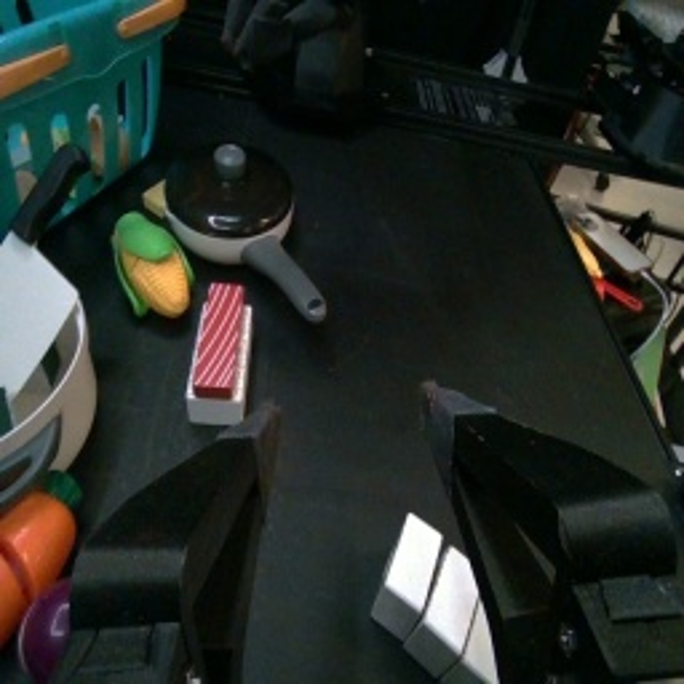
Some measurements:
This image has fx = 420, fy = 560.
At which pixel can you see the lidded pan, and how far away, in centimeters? (231, 204), 34.3 centimeters
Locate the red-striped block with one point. (220, 348)
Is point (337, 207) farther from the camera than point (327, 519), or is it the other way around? Point (337, 207)
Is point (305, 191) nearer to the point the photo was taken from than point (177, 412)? Nope
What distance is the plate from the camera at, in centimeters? Not visible
